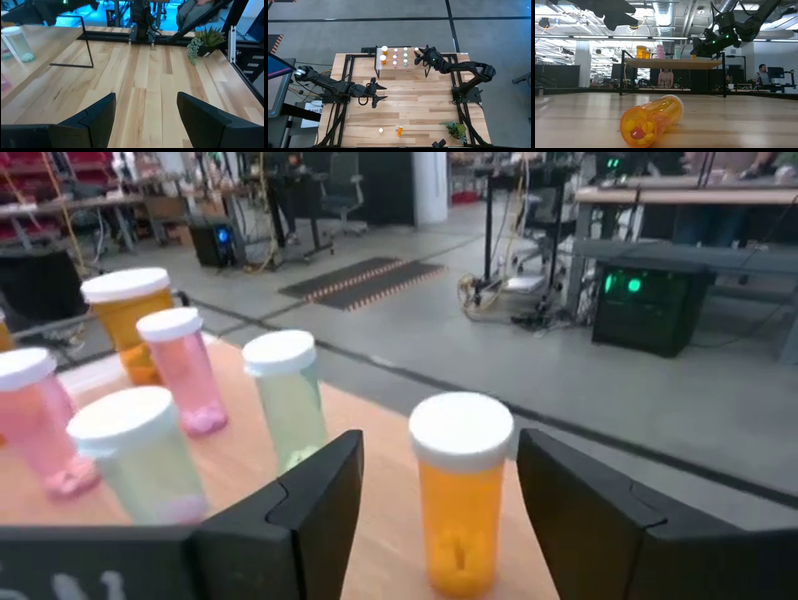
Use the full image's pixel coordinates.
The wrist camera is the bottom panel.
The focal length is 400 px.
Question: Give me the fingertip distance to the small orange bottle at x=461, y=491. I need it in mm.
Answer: 12 mm

